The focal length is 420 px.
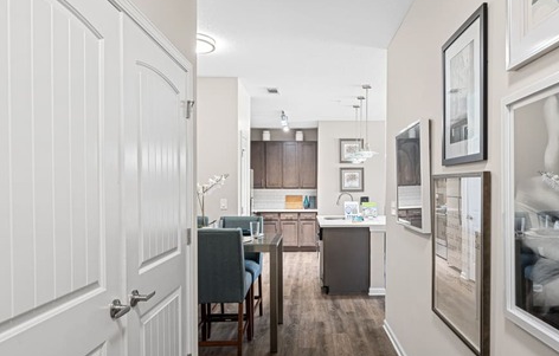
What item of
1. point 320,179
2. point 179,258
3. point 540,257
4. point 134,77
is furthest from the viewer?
point 320,179

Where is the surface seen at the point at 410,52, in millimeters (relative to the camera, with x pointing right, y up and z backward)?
(930, 894, -2978)

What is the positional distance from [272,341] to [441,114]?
2141 mm

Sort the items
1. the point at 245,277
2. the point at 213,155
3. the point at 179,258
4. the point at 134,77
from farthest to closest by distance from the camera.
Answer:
the point at 213,155, the point at 245,277, the point at 179,258, the point at 134,77

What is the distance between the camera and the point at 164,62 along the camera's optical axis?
1908 mm

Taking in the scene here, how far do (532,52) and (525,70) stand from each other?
0.10 metres

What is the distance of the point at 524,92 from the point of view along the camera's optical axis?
1.34 m

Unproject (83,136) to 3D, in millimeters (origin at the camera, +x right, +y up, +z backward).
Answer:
(-574, 121, -1211)

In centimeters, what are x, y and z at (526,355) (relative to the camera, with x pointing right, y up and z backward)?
(81, -58, -139)

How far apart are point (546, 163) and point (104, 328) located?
145 cm

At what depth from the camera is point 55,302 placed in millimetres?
1091

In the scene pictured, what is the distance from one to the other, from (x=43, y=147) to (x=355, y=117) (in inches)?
280

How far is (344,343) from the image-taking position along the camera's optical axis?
3536 mm

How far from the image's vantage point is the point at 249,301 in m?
3.55

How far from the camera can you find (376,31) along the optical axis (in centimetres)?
342

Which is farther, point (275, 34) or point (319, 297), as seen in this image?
point (319, 297)

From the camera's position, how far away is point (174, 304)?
210cm

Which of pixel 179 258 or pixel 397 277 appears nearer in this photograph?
pixel 179 258

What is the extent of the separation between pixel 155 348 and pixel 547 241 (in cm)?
156

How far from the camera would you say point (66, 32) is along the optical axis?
1.13m

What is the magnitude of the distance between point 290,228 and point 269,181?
3.61 feet

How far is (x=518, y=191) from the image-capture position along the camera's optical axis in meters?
1.39
